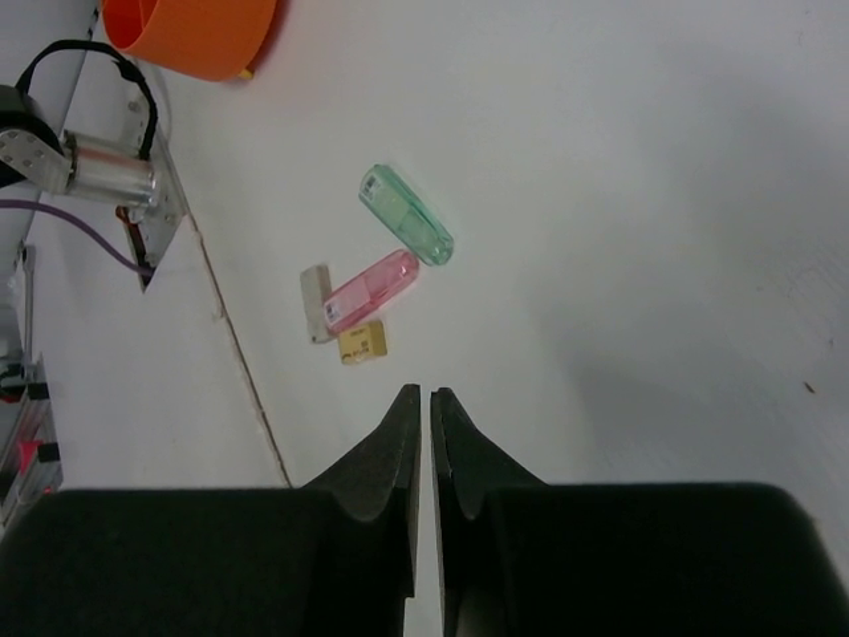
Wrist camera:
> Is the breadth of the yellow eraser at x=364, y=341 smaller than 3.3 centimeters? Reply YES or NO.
YES
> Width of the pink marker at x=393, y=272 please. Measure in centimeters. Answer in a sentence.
To grasp the pink marker at x=393, y=272, the gripper must open about 2.6 centimeters.
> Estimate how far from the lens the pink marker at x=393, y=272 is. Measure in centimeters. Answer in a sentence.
The camera sees the pink marker at x=393, y=272 at a depth of 32.1 centimeters.
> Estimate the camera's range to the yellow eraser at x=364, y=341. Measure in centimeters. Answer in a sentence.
Seen from the camera, the yellow eraser at x=364, y=341 lies at a depth of 33.3 centimeters.
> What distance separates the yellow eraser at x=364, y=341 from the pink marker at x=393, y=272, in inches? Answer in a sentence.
The segment joining the yellow eraser at x=364, y=341 and the pink marker at x=393, y=272 has a length of 1.9 inches.
